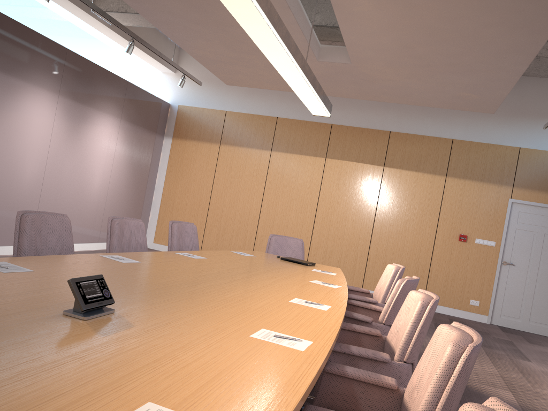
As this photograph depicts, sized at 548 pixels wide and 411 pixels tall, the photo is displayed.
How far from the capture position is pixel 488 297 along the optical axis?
26.4ft

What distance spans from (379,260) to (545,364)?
3.27 meters

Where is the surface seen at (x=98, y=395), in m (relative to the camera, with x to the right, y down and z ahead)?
(-0.43, 0.47, 1.17)

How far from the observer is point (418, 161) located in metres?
8.49

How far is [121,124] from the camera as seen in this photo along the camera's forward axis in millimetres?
8453

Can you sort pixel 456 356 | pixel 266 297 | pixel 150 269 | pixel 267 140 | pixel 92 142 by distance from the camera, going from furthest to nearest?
pixel 267 140 → pixel 92 142 → pixel 150 269 → pixel 266 297 → pixel 456 356

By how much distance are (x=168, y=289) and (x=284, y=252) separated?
11.8ft

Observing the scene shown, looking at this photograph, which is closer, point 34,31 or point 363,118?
point 34,31

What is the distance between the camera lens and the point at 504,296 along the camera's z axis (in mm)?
8038

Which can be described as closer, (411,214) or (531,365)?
(531,365)

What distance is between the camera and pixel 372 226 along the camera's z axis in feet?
28.4

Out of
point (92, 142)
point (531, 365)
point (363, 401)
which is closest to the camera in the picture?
point (363, 401)

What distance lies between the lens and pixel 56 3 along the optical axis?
7001 mm

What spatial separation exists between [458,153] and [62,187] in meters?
6.60

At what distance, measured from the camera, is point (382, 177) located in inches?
340

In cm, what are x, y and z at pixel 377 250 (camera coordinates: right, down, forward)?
(188, 82, 860)

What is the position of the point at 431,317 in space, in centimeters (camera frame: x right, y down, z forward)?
(85, 61, 258)

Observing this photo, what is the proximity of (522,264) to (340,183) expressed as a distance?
338 centimetres

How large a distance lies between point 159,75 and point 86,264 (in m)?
7.83

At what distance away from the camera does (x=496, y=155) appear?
8.14 metres

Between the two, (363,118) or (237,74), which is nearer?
(237,74)

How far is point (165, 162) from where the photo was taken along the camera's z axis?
9868 millimetres

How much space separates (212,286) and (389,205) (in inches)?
245
